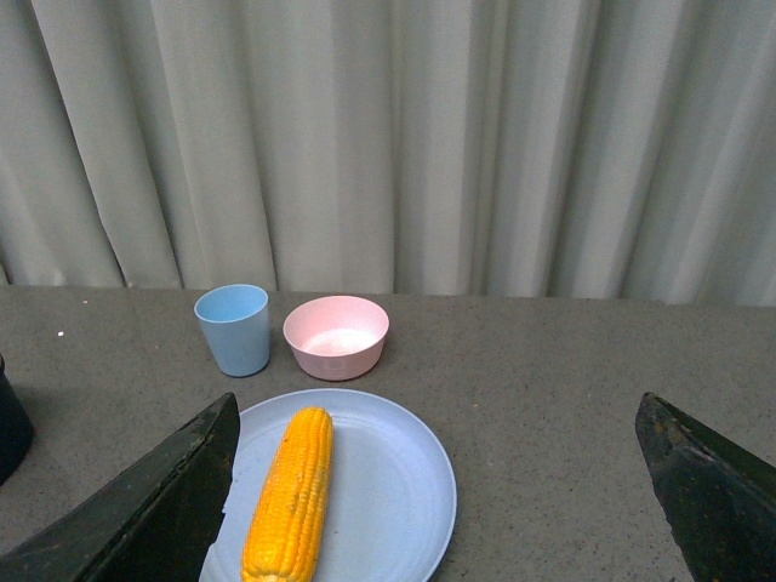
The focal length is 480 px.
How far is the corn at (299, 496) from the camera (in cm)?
35.8
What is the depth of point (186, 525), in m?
0.079
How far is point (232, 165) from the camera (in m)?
0.602
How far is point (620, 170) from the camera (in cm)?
60.5
